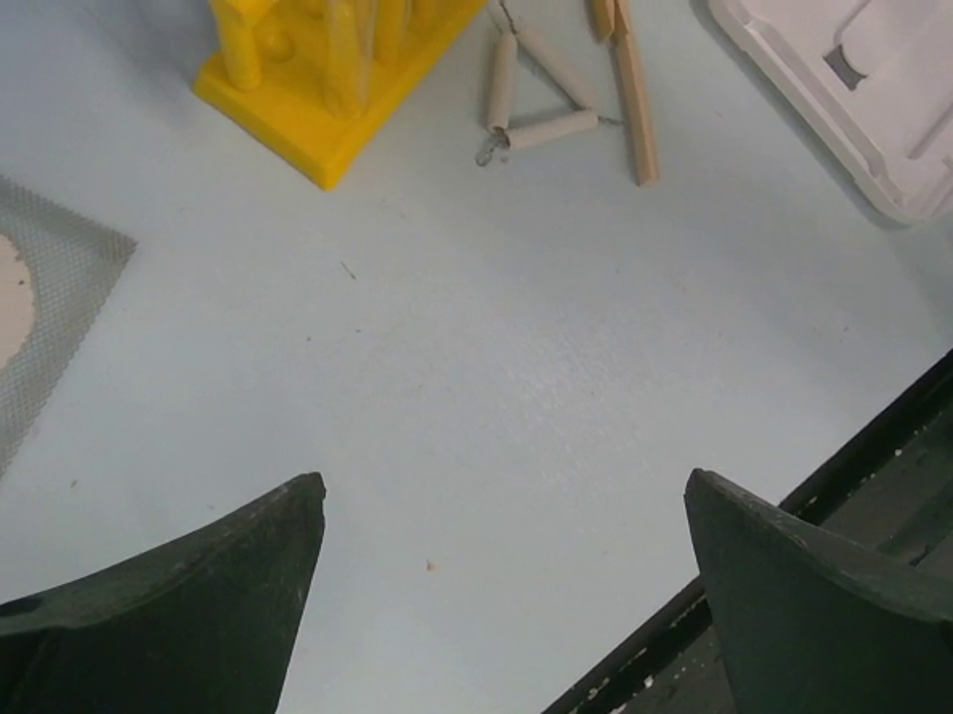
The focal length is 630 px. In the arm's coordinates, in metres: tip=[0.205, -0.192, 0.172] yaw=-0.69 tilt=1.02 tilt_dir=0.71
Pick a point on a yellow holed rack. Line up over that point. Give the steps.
Yellow holed rack: at (308, 73)
Going straight down, the gripper lands at: (417, 464)
Gap right in the picture: about -0.057 m
Gap up in the picture: about 0.187 m
Picture right, in the arm's axes = (cos(yaw), sin(yaw)) = (cos(-0.69), sin(-0.69)) = (0.771, -0.637)
Picture up, in the arm's axes = (-sin(yaw), cos(yaw)) = (0.637, 0.771)
Move = gap right * picture right + gap up * picture up = -0.057 * (0.771, -0.637) + 0.187 * (0.637, 0.771) = (0.075, 0.180) m
New position = tip + move = (0.205, -0.192) + (0.075, 0.180) = (0.280, -0.012) m
Length of the move = sqrt(0.075^2 + 0.180^2) = 0.195 m
Lined up to begin with (within 0.02 m)? 0.195 >= 0.02, so no
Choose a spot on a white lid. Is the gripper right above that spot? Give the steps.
White lid: at (905, 84)
Going straight down, the gripper lands at: (417, 464)
Gap right in the picture: about 0.322 m
Gap up in the picture: about 0.250 m
Picture right, in the arm's axes = (cos(yaw), sin(yaw)) = (cos(-0.69), sin(-0.69)) = (0.771, -0.637)
Picture up, in the arm's axes = (-sin(yaw), cos(yaw)) = (0.637, 0.771)
Move = gap right * picture right + gap up * picture up = 0.322 * (0.771, -0.637) + 0.250 * (0.637, 0.771) = (0.408, -0.012) m
New position = tip + move = (0.205, -0.192) + (0.408, -0.012) = (0.613, -0.204) m
Length of the move = sqrt(0.408^2 + (-0.012)^2) = 0.408 m
Lined up (within 0.02 m)? 0.408 >= 0.02, so no
